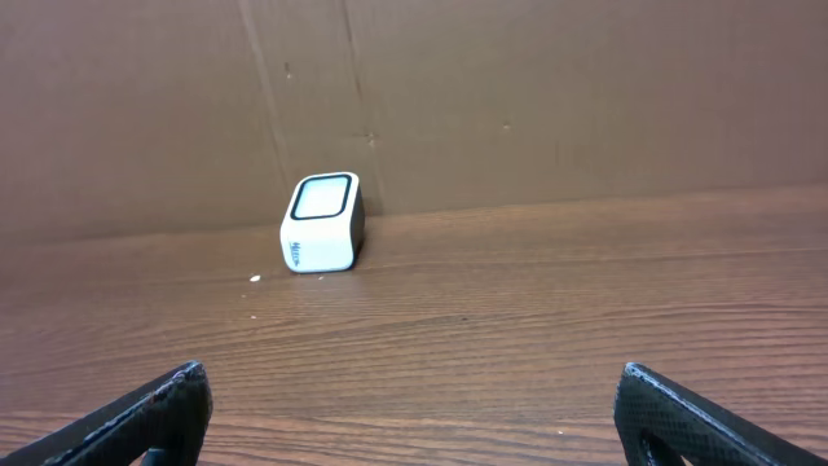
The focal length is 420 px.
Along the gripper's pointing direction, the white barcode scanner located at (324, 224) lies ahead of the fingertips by 0.387 metres.
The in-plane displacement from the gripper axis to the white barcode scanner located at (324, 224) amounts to 0.105 metres to the left and 0.130 metres down.
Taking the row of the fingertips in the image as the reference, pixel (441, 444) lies below it.
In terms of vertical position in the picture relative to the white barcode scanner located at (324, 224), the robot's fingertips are further down.
